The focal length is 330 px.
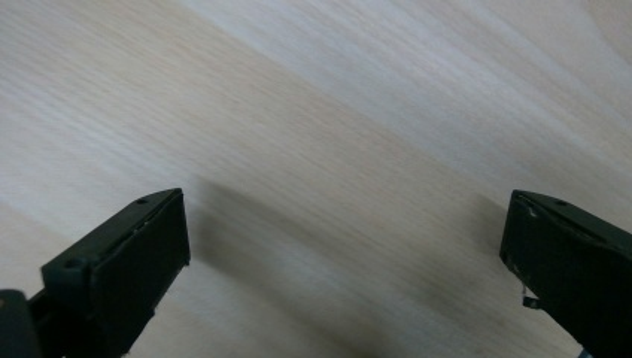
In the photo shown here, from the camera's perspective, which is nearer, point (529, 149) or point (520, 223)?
point (520, 223)

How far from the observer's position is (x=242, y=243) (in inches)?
4.07

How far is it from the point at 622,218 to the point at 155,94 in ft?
0.50

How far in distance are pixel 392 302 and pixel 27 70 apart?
0.448ft

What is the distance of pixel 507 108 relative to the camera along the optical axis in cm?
10.0

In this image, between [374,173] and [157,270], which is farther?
[374,173]

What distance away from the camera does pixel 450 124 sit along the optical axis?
10.1 centimetres

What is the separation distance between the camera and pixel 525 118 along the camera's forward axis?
0.10m

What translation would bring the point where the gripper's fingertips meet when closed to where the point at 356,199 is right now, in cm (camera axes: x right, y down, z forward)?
(0.4, 0.0, -1.0)

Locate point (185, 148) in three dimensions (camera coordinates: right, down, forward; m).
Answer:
(-0.041, -0.010, 0.102)

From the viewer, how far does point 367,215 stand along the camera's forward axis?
10.3cm

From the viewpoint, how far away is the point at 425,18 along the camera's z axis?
9.9 centimetres

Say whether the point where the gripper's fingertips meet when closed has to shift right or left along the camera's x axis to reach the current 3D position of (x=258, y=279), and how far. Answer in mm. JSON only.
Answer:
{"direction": "left", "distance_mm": 27}

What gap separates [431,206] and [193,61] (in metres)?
0.09

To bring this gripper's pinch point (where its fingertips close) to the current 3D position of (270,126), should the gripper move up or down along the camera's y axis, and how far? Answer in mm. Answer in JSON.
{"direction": "up", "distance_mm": 23}

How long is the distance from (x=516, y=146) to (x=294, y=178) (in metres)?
0.07

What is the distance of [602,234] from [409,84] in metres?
0.06

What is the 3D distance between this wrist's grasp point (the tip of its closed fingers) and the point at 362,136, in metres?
0.02

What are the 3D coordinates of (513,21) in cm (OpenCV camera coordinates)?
(6.1, -4.8, 9.9)

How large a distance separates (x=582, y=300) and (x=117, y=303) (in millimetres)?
88

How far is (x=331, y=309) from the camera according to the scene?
0.342ft

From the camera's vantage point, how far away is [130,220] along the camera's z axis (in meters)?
0.07

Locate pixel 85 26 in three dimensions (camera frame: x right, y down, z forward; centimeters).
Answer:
(-7.1, -4.7, 10.0)

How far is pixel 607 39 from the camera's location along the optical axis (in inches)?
3.89
